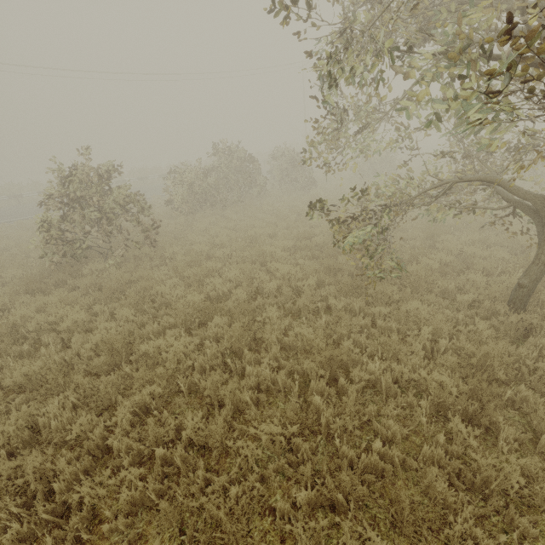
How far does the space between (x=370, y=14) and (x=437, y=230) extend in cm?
664

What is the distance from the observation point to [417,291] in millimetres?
6172

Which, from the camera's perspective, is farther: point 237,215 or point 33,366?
point 237,215

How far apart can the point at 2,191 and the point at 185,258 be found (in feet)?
87.7

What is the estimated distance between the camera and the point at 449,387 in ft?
12.2

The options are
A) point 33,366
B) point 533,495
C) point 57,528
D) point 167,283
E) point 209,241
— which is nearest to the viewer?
point 533,495

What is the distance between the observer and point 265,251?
9.21 m

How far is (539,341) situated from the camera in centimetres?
489

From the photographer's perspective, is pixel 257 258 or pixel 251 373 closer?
pixel 251 373

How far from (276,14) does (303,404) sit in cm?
562

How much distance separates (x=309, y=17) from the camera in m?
3.88

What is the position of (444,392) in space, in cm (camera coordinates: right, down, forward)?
(241, 169, 383)

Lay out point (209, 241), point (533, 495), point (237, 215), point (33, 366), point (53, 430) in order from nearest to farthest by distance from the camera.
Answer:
point (533, 495) < point (53, 430) < point (33, 366) < point (209, 241) < point (237, 215)

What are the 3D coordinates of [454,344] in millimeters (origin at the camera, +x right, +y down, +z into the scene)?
(3219, 1274, 4824)

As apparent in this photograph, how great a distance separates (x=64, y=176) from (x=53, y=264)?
3428mm

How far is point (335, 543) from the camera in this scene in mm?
2832

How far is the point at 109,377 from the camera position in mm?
4375

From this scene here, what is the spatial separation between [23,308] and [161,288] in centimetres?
321

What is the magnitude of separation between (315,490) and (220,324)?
3412 millimetres

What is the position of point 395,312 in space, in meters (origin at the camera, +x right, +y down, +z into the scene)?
(2.54, 0.84, 5.63)

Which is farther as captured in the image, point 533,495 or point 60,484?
point 60,484

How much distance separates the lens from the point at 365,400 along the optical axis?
4281 millimetres

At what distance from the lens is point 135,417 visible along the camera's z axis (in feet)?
13.4
